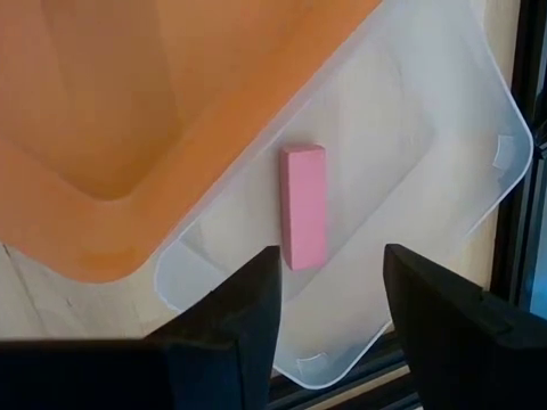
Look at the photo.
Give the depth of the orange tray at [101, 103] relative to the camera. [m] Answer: 0.186 metres
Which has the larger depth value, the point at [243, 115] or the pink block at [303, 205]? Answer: The pink block at [303, 205]
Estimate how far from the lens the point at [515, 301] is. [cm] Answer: 31.6 centimetres
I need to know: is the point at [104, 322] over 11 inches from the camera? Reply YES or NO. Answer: NO
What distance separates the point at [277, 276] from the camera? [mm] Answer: 91 millimetres
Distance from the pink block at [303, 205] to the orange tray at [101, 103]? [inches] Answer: 4.7 inches
